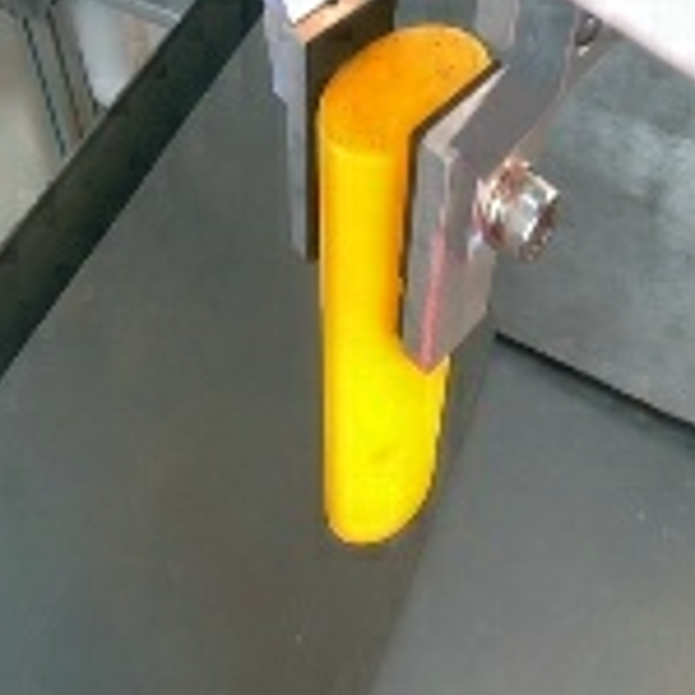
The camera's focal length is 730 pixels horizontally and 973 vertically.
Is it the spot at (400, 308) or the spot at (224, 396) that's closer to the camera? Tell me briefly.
The spot at (400, 308) is nearer.
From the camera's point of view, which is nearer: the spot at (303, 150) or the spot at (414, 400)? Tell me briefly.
Looks like the spot at (303, 150).
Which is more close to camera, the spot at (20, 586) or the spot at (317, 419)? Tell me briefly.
The spot at (20, 586) is closest.
